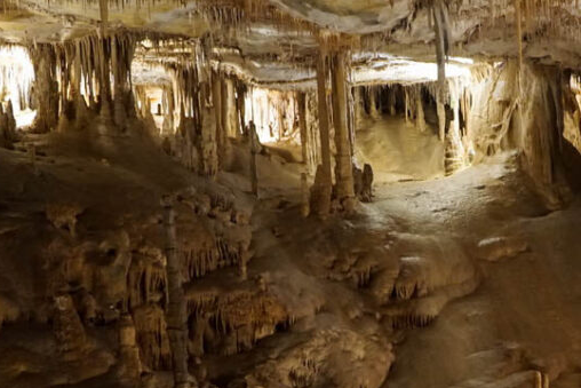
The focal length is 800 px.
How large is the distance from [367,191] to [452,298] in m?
3.65

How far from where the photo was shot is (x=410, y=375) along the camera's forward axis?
479 inches

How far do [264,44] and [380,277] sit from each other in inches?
195

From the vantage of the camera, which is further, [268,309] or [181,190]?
[181,190]

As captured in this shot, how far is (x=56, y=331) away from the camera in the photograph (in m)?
9.56

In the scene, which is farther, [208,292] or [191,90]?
[191,90]

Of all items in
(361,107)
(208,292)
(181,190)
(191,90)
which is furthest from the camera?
(361,107)

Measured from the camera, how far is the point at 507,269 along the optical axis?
14669mm

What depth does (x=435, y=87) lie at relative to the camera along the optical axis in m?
21.8

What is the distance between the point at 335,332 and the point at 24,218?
4.59 metres

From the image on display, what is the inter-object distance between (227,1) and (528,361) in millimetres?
7253

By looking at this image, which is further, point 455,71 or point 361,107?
point 361,107

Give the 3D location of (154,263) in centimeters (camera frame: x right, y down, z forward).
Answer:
(-185, 98, 1143)

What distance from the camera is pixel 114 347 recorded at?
32.3 ft

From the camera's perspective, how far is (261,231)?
14304 millimetres

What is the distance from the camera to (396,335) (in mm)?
13061

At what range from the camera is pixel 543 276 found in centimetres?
1443

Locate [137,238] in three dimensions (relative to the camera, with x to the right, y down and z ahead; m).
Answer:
(-2.15, 0.66, 11.87)

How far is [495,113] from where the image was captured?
62.3 feet

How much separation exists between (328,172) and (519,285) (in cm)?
420

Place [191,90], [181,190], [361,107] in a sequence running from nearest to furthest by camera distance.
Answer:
[181,190]
[191,90]
[361,107]

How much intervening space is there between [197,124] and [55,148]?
3.05 metres

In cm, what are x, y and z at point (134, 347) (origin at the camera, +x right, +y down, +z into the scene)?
(-179, 179, 954)
